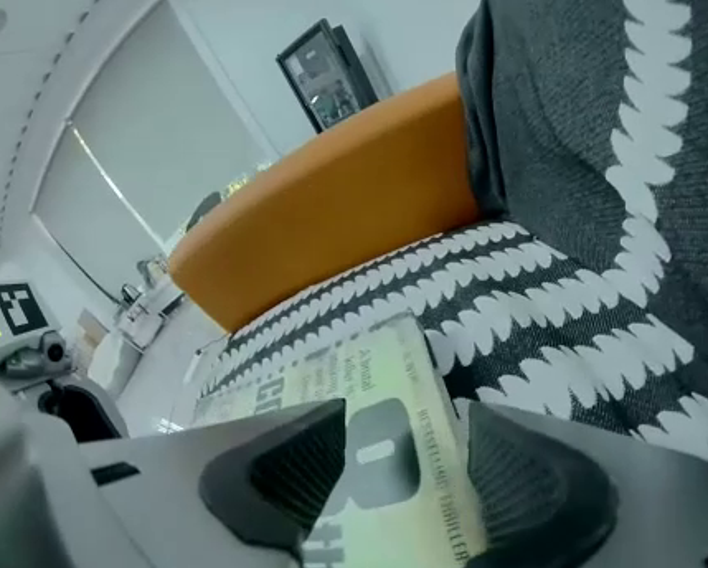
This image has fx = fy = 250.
I'd like the distance from the camera to the book seen at [382, 481].
Options: 5 cm | 10 cm
10 cm
I'd like the distance from the camera to the spot at pixel [278, 299].
Options: 209 cm | 42 cm | 122 cm | 72 cm
42 cm
I'd like the distance from the camera to the spot at pixel [413, 132].
Options: 27 cm | 58 cm
27 cm
I'd like the distance from the camera to the spot at pixel [335, 390].
Options: 16 cm | 8 cm
16 cm
